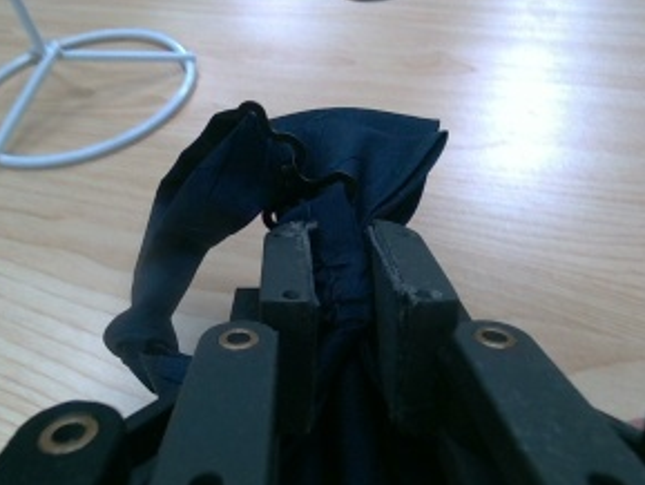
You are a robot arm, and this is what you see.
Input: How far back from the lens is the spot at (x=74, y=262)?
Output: ~196 millimetres
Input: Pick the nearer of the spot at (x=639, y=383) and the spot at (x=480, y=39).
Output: the spot at (x=639, y=383)
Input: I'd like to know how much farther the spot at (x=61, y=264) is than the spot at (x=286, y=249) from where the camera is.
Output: ~105 millimetres
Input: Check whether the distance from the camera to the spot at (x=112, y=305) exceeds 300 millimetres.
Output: no
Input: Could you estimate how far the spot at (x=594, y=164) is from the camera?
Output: ~217 millimetres
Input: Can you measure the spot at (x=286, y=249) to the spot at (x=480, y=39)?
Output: ~253 millimetres
